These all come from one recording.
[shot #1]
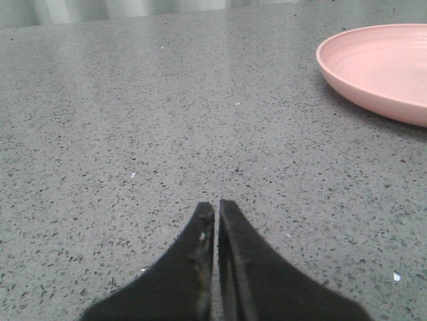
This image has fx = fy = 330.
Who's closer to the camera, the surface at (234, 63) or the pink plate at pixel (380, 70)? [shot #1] The pink plate at pixel (380, 70)
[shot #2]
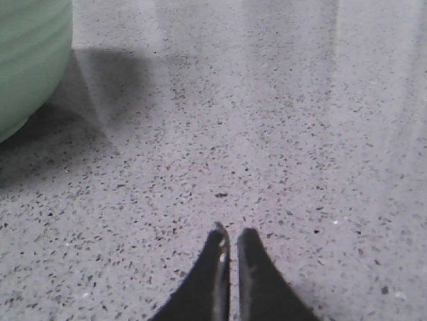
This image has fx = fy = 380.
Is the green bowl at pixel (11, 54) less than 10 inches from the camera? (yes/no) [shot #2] Yes
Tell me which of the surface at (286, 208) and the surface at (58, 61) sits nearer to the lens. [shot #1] The surface at (286, 208)
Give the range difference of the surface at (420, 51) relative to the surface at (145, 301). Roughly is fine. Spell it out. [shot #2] Six inches
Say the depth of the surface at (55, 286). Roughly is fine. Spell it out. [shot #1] Six inches
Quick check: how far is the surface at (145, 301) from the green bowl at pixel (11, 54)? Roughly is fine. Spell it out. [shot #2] Five inches
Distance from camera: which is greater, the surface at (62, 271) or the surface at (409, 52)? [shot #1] The surface at (409, 52)
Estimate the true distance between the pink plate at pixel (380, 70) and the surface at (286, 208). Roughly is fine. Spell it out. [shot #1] Eight inches
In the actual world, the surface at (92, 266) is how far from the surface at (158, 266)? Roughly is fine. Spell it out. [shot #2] One inch
